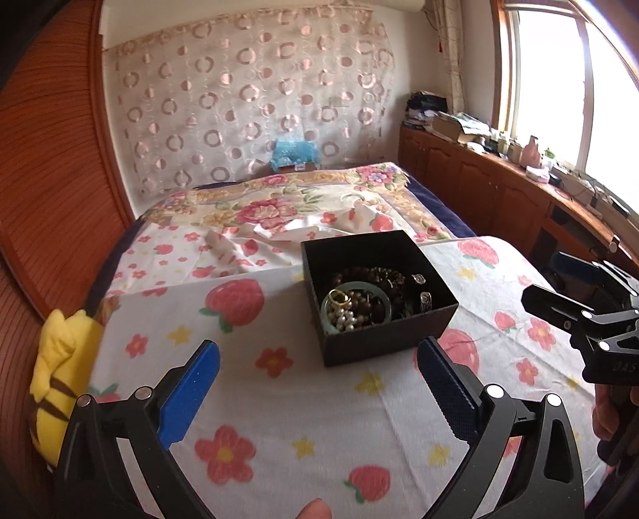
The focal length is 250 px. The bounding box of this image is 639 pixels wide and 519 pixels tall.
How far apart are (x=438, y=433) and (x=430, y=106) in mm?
2215

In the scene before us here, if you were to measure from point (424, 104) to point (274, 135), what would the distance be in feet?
4.199

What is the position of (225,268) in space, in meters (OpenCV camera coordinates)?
(-0.279, -0.009, 0.693)

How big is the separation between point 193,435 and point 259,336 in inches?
4.91

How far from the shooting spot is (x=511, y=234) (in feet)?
3.564

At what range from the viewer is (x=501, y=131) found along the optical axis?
4.110ft

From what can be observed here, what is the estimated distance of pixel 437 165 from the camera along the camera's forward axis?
158.9 cm

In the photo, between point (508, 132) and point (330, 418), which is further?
point (508, 132)

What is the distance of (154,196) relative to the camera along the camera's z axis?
1.721 meters

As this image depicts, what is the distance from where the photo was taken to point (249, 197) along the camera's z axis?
1.159m

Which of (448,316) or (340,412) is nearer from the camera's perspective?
(340,412)

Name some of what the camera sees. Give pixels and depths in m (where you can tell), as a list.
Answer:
- flowered cloth (280, 415): 0.182 m
- green bangle (383, 298)
- wooden cabinet (499, 191): 1.095 m
- pearl string (346, 319)
- yellow plush toy (60, 367)
- black open box (383, 347): 0.211 m

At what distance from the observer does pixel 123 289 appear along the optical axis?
0.527 metres

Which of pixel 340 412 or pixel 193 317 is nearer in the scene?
pixel 340 412

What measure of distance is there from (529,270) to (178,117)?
85.11 inches

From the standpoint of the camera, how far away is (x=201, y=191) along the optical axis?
118.9cm

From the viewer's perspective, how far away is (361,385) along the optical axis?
0.203 meters

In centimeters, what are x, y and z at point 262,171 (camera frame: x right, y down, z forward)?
(-47.6, -83.5, 190.1)
